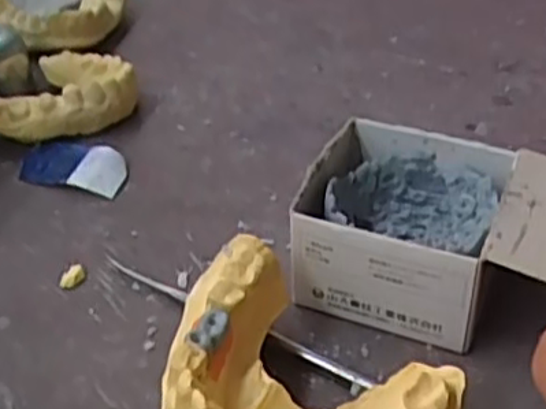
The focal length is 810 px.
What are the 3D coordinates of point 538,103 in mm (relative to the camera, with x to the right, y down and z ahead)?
(110, -42, 330)

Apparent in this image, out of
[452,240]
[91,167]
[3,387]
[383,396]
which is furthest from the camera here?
[91,167]

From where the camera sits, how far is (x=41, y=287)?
25.1cm

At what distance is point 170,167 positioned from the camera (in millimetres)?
300

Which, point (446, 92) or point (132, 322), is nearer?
point (132, 322)

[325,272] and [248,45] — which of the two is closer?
[325,272]

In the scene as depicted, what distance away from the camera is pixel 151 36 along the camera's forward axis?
1.250 ft

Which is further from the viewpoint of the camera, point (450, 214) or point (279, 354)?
point (450, 214)

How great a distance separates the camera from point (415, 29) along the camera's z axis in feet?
1.235

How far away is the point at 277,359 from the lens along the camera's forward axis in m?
0.226

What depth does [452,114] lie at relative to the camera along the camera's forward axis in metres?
0.328

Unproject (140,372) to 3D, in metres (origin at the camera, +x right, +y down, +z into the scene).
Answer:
(-0.037, 0.047, 0.225)

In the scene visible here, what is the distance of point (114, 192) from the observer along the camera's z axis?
0.941ft

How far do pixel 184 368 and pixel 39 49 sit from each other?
0.733 feet

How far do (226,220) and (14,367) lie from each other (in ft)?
0.277

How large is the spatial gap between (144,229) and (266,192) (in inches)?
1.79

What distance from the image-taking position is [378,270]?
0.720 ft

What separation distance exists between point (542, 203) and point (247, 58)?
0.173m

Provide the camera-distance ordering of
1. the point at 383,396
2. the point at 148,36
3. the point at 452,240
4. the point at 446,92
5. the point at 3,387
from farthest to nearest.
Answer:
the point at 148,36 > the point at 446,92 > the point at 452,240 > the point at 3,387 > the point at 383,396

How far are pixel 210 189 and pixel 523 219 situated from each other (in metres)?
0.116

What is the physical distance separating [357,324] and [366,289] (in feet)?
0.051

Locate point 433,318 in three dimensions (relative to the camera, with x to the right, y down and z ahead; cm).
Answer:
(4.4, 3.1, 22.1)

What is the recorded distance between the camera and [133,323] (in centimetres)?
23.9
